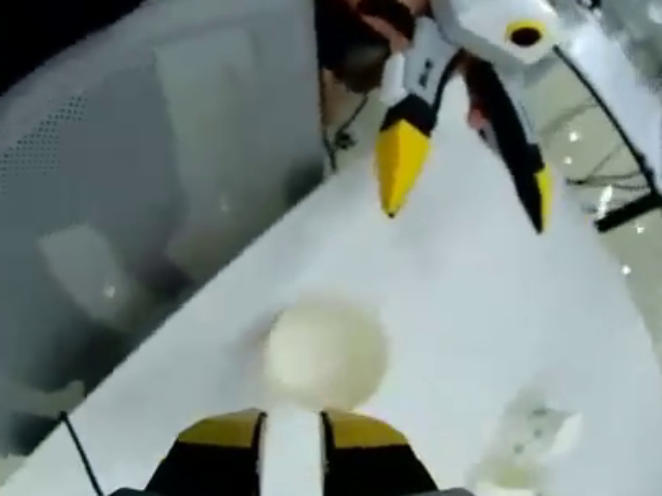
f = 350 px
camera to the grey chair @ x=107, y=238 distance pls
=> around 8.3 in
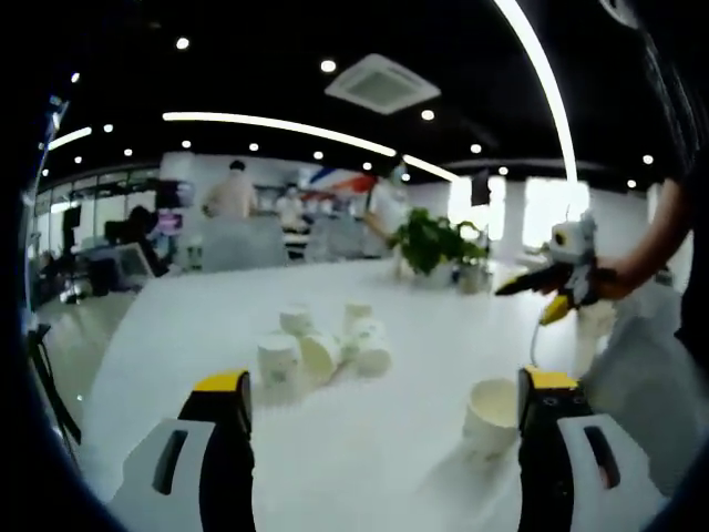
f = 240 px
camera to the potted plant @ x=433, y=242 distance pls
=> around 32.1 in
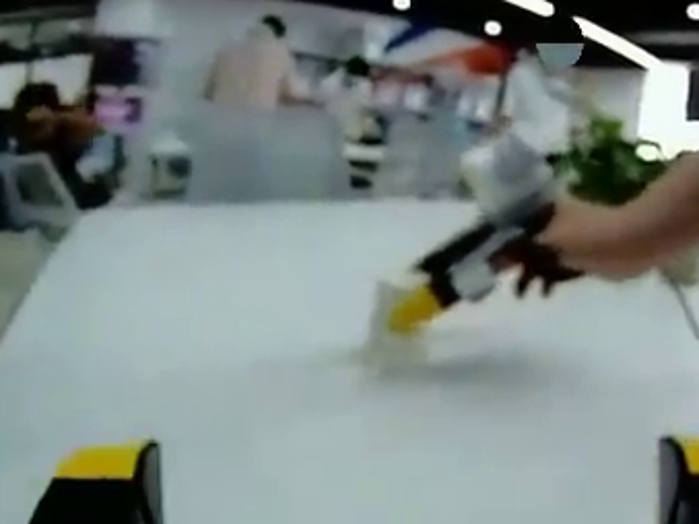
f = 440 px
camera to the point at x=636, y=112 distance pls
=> around 183.5 in
